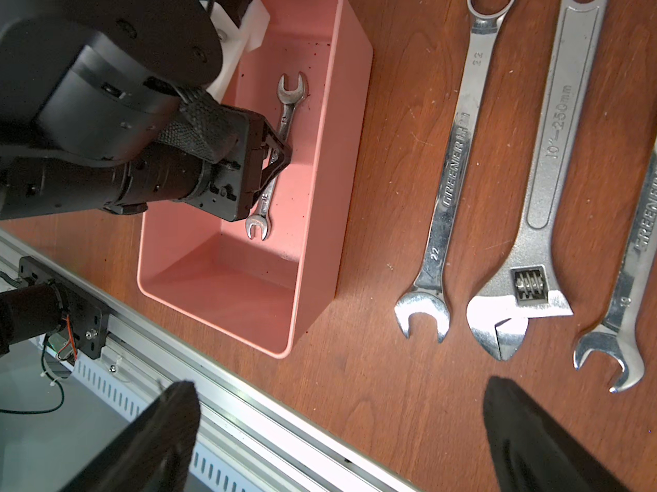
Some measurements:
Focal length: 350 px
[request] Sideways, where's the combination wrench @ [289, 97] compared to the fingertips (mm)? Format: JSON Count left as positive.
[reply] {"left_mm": 56}
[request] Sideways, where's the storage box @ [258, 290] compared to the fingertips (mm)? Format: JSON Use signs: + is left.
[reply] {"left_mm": 87}
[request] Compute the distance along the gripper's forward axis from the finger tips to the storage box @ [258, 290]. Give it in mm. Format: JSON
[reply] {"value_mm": 195}
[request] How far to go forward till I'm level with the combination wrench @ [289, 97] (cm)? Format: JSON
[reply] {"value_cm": 25.4}
